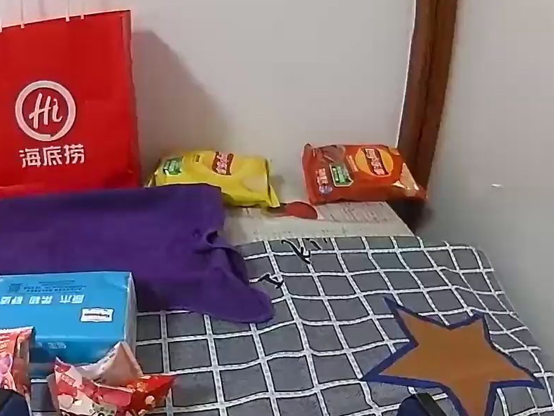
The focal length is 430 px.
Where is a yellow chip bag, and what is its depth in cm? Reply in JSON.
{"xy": [241, 177], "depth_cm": 61.3}
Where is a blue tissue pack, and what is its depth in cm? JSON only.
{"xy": [82, 313], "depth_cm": 34.4}
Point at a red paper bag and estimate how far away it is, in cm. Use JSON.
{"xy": [47, 89], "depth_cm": 49.2}
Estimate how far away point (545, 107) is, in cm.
39.1
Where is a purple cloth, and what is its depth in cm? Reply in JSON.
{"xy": [160, 234], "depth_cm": 53.9}
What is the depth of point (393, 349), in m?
0.380
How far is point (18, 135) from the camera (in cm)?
52.5
